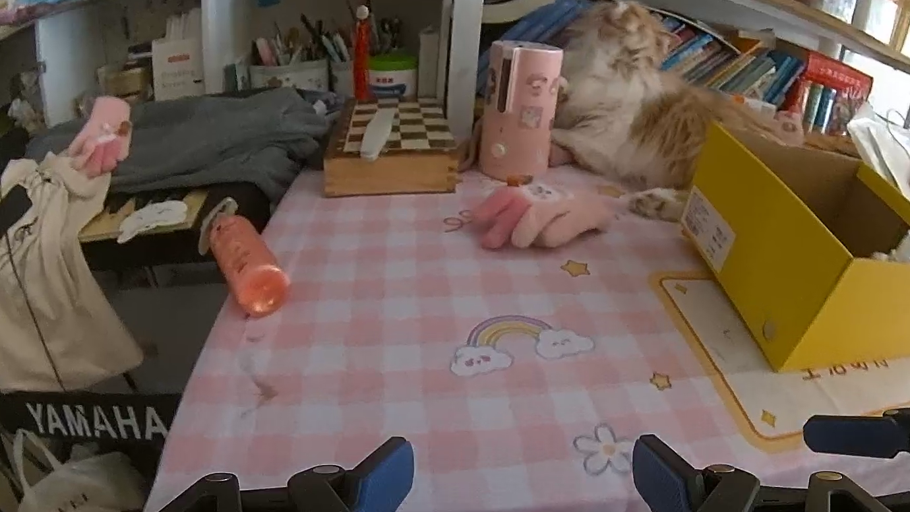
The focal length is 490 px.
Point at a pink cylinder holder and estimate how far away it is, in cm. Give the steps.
Location: (519, 112)
Edge pixels: (483, 109), (554, 118)
Size in pixels = sqrt((554 - 483)^2 + (118 - 109)^2) = 72 px
Physical size ≈ 8.1 cm
Depth = focal length * physical size / size in pixels = 490 * 8.1 / 72 = 55.1 cm
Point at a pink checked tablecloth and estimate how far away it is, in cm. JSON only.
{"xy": [417, 332], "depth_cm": 33.9}
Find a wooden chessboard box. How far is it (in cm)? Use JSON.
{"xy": [391, 147], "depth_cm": 49.1}
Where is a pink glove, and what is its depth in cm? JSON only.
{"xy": [542, 218], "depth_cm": 42.6}
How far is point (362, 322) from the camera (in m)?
0.34
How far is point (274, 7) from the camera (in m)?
0.71
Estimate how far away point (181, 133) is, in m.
0.47
